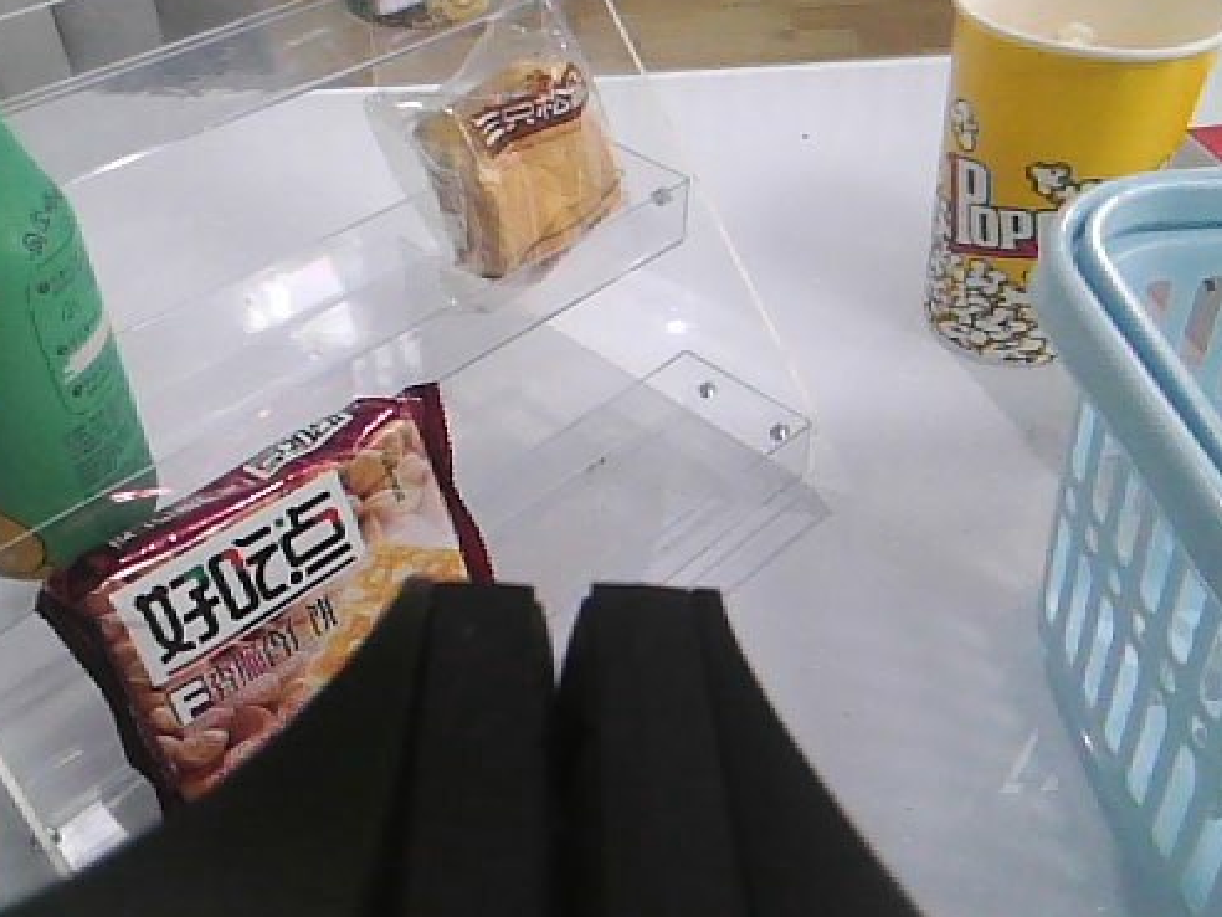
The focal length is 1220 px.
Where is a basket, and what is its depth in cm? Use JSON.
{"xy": [1193, 294], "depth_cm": 42.0}
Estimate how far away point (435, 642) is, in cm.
10.2
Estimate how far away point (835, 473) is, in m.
0.570
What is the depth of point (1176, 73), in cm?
50.8
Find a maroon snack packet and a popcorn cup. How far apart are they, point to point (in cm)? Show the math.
Maroon snack packet: at (217, 612), depth ≈ 37.8 cm
Popcorn cup: at (1061, 8), depth ≈ 58.5 cm
Difference across the image ≈ 42.6 cm
Depth difference = 58.5 − 37.8 = 20.7 cm
Distance = √(difference across the image² + depth difference²) = √(42.6² + 20.7²) = 47.4 cm
